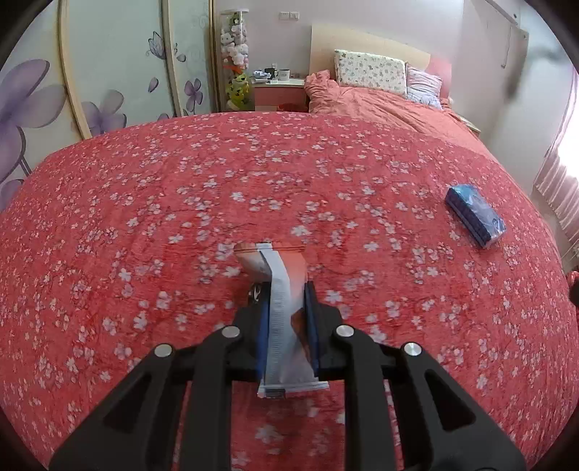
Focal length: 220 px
From the red floral bedspread at (x=181, y=203) to the spot at pixel (x=334, y=350) it is 16.6 cm.
From the spot at pixel (x=241, y=319) to the spot at pixel (x=334, y=131) it is 27.3 cm.
From the spot at pixel (x=423, y=178) to the spot at pixel (x=107, y=177) it is 38.7 cm.
From the spot at pixel (x=145, y=219) to the spot at pixel (x=400, y=358) it is 19.8 cm.
The distance between the lens and the spot at pixel (x=334, y=350) is 6.9 cm.
The distance between the camera and the red floral bedspread at (x=181, y=203) comes out to 17.5 cm.
The additional distance from the camera to the spot at pixel (x=334, y=131), beyond the spot at pixel (x=400, y=358), is 21.4 cm.
From the camera's viewpoint, the farther of the spot at pixel (x=107, y=177) and the spot at pixel (x=241, y=319) is the spot at pixel (x=107, y=177).
